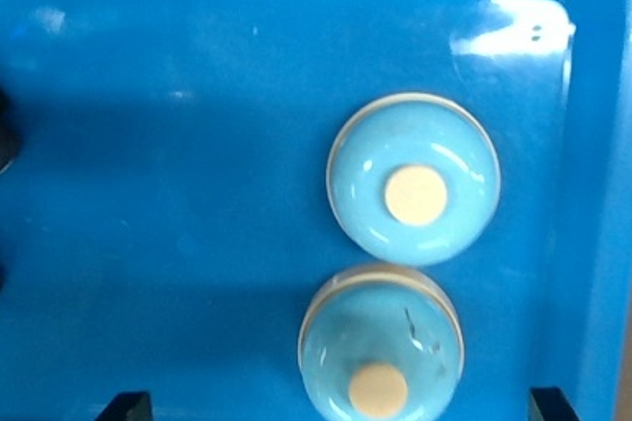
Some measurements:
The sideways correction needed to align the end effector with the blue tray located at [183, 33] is 6.4 cm to the left.
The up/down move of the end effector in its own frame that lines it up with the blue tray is 10.1 cm up.
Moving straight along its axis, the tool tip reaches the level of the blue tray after 9.0 cm.
